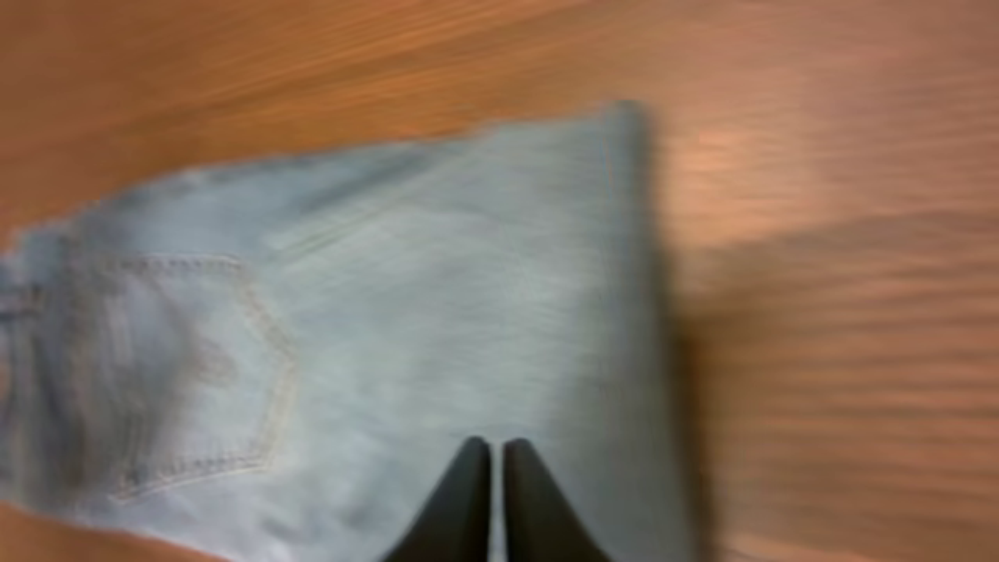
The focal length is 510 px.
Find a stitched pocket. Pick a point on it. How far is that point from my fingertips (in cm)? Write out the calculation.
Where the fingertips would meet: at (493, 464), depth: about 9.5 cm
Stitched pocket: at (192, 358), depth: about 30.9 cm
Forward = object depth - fingertip depth = 30.9 - 9.5 = 21.4 cm
Right of the fingertips: about -18.5 cm
Down from the fingertips: about 1.4 cm
Straight-line distance = sqrt(forward^2 + right^2 + down^2) = sqrt(21.4^2 + (-18.5)^2 + 1.4^2) = 28.3 cm
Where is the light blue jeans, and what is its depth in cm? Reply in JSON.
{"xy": [297, 317], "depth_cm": 27.5}
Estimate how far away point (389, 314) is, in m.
0.251
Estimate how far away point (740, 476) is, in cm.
19.2
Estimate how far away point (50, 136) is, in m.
0.359
